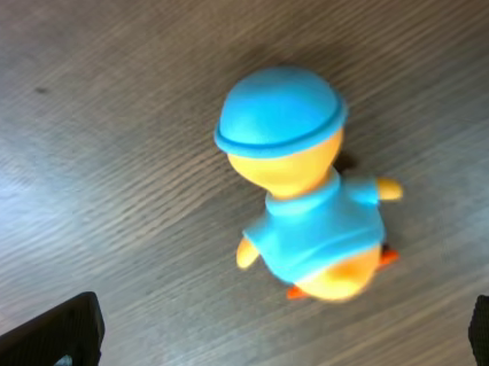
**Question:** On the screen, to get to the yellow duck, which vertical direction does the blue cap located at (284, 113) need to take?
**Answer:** Down.

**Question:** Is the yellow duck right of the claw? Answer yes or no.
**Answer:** Yes.

